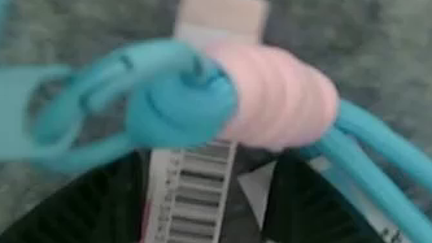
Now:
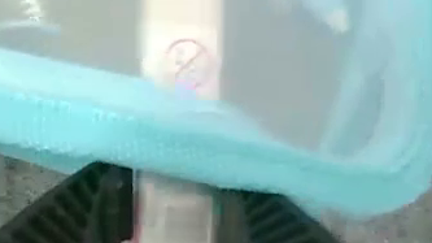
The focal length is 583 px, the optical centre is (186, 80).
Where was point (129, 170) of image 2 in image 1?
moved
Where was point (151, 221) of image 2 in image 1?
moved
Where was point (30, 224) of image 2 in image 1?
on the gripper
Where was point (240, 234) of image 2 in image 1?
on the gripper
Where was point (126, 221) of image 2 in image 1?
on the gripper
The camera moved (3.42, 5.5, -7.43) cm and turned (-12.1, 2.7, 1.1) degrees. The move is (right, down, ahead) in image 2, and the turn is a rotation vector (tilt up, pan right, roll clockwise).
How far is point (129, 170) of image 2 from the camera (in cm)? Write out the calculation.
Same point in image 1: it moved, so can't triangulate
Depth by eye: about 12.7 cm
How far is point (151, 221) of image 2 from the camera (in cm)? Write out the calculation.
Same point in image 1: it moved, so can't triangulate
Depth by eye: about 12.4 cm
